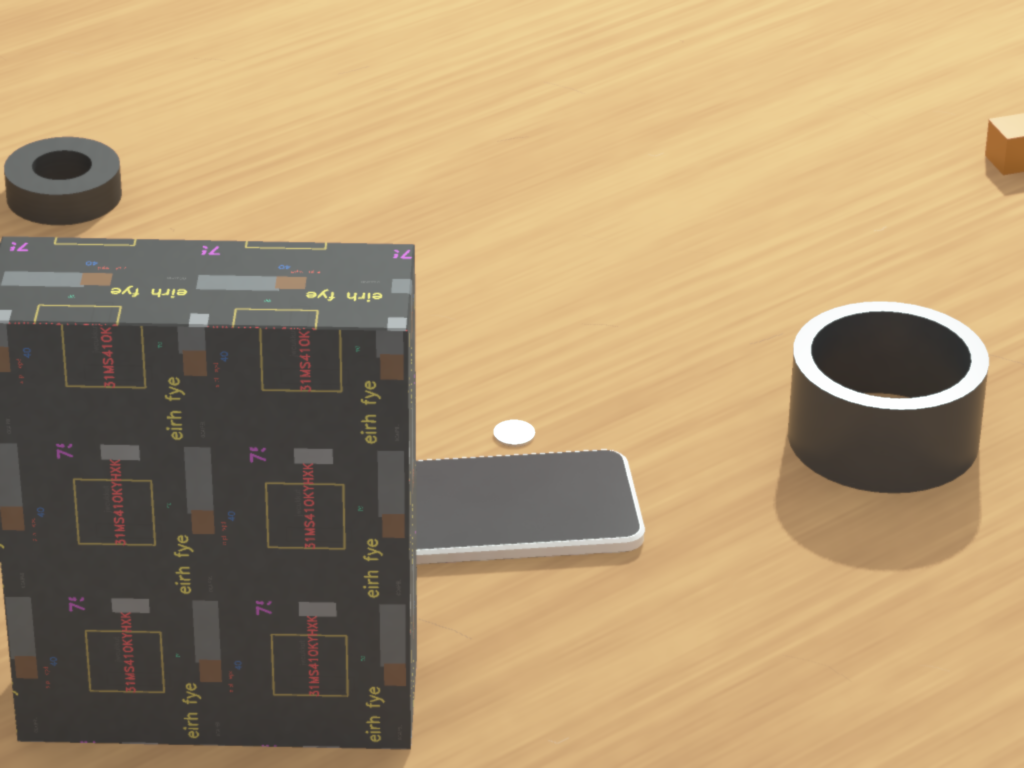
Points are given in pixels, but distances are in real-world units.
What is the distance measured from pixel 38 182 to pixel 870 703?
22.40 inches

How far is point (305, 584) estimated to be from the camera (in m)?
1.300

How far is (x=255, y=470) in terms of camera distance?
4.163ft

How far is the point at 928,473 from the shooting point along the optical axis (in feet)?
4.931

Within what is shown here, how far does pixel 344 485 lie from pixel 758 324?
0.408m

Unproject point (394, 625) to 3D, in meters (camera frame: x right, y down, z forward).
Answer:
(-0.048, 0.098, 1.311)

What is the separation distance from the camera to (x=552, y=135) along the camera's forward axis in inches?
70.23

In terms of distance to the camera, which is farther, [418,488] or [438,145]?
[438,145]

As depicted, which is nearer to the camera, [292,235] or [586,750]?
[586,750]

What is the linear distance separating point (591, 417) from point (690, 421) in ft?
0.157

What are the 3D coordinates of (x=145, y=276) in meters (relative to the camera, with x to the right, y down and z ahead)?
(-0.144, -0.042, 1.260)

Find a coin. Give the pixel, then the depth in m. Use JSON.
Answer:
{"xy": [514, 433], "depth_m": 1.539}

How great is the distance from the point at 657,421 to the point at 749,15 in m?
0.432

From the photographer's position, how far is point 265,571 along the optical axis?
129.7cm

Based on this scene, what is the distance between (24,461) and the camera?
1268 millimetres

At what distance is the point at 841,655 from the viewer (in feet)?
4.608

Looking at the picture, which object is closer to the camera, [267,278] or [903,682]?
[267,278]

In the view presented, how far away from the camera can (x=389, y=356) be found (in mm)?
1238
